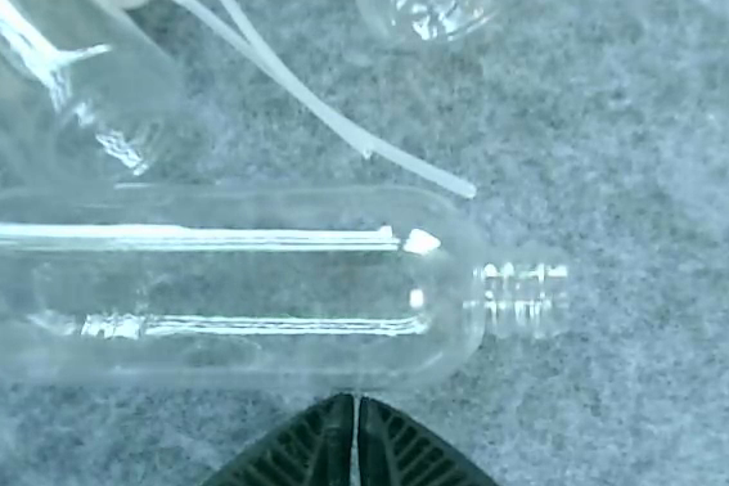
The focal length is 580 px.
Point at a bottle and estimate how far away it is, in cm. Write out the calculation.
Location: (127, 284)
Opposite edges: (268, 387), (269, 190)
Apparent span = √((269 − 268)² + (387 − 190)²) = 197 px
Actual span ≈ 4.8 cm
Distance from the camera = focal length × actual span ÷ apparent span = 580 × 4.8 ÷ 197 = 14.1 cm
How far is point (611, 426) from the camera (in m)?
0.131
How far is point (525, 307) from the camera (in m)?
0.136
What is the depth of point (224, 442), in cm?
13.5
